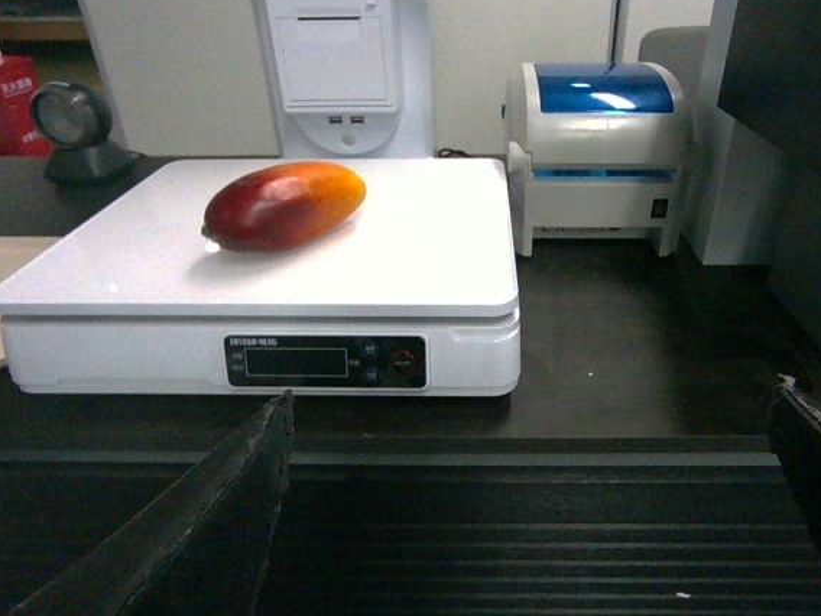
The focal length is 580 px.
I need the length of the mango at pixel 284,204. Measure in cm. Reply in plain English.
Along its longest axis, the mango at pixel 284,204 measures 12.1 centimeters.
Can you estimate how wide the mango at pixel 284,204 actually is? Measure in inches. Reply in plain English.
The true width of the mango at pixel 284,204 is 2.3 inches.
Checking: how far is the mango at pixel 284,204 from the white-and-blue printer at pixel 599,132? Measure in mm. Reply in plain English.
distance from the mango at pixel 284,204 to the white-and-blue printer at pixel 599,132 is roughly 304 millimeters
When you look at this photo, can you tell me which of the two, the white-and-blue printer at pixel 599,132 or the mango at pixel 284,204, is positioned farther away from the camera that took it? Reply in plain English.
For the white-and-blue printer at pixel 599,132 versus the mango at pixel 284,204, the deeper object is the white-and-blue printer.
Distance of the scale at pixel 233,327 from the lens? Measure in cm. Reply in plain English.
Looking through the camera, the scale at pixel 233,327 is about 37.6 centimeters away.
